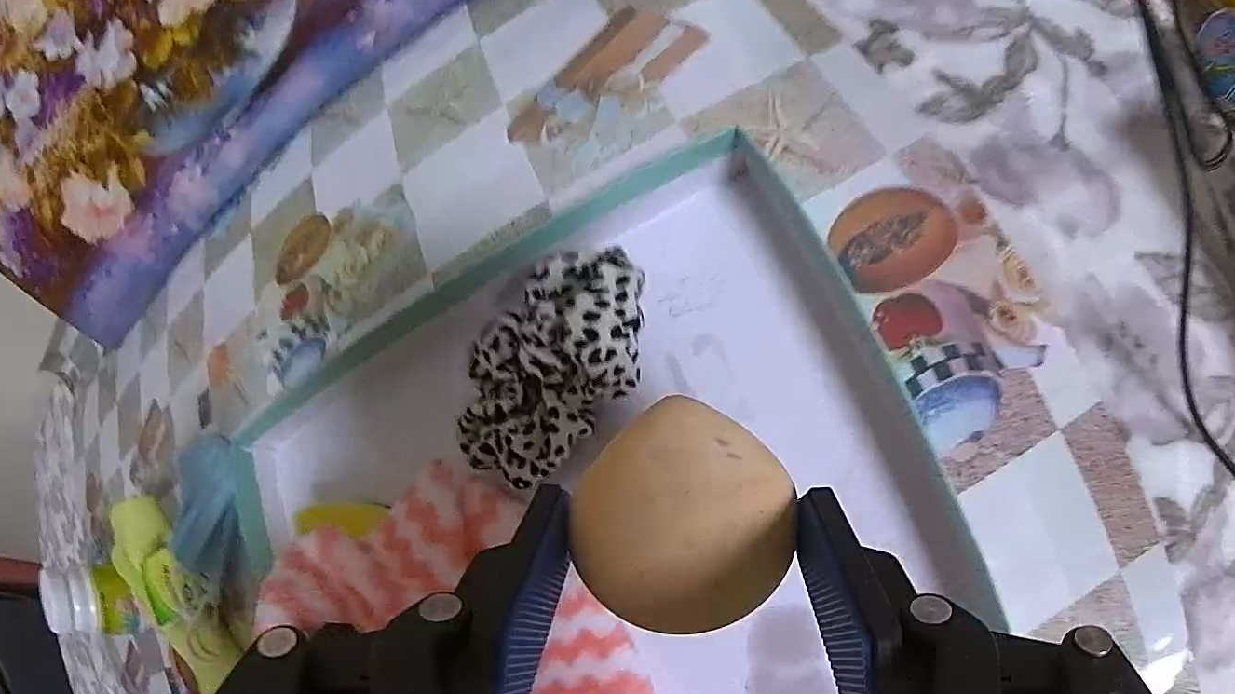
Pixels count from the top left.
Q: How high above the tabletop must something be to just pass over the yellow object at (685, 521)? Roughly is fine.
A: 9cm
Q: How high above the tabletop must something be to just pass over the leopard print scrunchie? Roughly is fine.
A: 5cm
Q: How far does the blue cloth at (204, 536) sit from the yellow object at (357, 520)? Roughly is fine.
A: 14cm
